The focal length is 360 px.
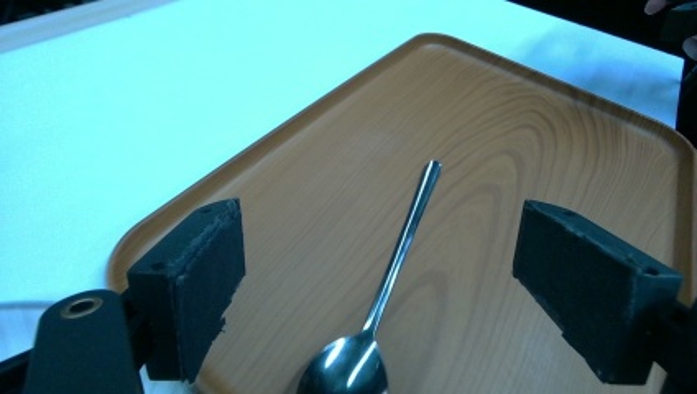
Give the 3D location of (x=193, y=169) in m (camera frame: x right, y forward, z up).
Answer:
(-0.105, 0.240, 0.018)

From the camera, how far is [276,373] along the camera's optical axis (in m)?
0.161

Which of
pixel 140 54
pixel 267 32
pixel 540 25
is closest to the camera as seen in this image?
pixel 140 54

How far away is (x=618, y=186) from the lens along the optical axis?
270 mm

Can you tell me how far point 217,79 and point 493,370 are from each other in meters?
0.296

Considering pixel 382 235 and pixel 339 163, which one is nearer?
pixel 382 235

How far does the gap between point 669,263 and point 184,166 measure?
322 millimetres

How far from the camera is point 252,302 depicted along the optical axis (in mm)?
181

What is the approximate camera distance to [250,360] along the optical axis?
0.535 ft

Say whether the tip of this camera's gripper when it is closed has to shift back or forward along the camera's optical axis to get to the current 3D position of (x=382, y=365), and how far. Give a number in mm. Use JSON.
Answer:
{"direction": "forward", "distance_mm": 49}

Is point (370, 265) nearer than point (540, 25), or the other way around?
point (370, 265)

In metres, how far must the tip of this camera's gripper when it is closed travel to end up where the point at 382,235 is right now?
0.105

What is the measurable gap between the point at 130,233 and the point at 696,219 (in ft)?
1.170

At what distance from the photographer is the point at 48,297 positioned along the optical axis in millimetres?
176

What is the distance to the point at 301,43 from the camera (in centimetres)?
36.5

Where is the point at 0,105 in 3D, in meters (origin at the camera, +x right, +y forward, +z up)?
(-0.254, 0.259, 0.067)

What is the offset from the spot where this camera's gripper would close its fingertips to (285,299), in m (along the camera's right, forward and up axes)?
(-0.042, 0.070, -0.045)

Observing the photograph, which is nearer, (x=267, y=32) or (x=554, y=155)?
(x=554, y=155)

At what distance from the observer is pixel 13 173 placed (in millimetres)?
222

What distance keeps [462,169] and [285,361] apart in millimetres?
177

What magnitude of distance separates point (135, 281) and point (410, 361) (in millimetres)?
141

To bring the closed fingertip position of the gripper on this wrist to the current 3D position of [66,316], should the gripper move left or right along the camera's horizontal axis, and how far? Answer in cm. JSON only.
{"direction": "left", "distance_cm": 5.7}

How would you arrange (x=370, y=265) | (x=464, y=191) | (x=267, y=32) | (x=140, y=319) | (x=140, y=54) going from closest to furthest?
1. (x=140, y=319)
2. (x=370, y=265)
3. (x=464, y=191)
4. (x=140, y=54)
5. (x=267, y=32)

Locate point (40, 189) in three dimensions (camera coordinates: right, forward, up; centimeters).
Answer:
(-18.9, 21.7, 0.5)

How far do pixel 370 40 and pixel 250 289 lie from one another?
30.7 centimetres

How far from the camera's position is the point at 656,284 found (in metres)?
0.063

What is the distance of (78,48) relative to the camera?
0.317 metres
